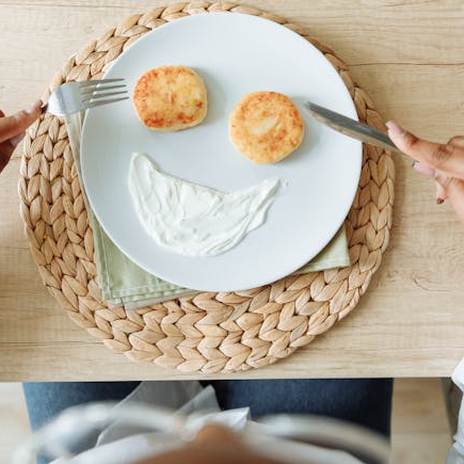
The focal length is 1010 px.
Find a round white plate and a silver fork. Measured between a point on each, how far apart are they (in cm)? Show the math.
Round white plate: pixel (213, 154), depth ≈ 100.0 cm
Silver fork: pixel (85, 95), depth ≈ 97.5 cm
Difference across the image ≈ 13.5 cm
Depth difference = 100.0 - 97.5 = 2.5 cm
Straight-line distance = √(difference across the image² + depth difference²) = √(13.5² + 2.5²) = 13.7 cm
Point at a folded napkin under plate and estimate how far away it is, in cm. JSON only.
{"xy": [145, 284], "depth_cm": 99.1}
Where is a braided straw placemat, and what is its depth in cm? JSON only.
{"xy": [202, 313], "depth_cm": 99.9}
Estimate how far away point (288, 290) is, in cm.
100.1
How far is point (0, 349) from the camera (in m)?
1.008
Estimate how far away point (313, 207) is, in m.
0.989
